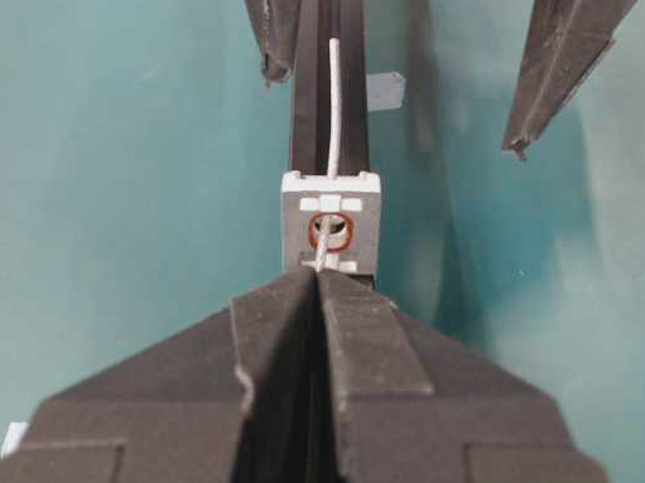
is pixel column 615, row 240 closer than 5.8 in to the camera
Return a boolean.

false

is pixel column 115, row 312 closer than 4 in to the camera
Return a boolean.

false

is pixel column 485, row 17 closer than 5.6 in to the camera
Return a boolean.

false

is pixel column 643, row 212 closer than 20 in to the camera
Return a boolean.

true

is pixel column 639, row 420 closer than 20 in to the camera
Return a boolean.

true

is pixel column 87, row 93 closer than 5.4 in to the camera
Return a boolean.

false

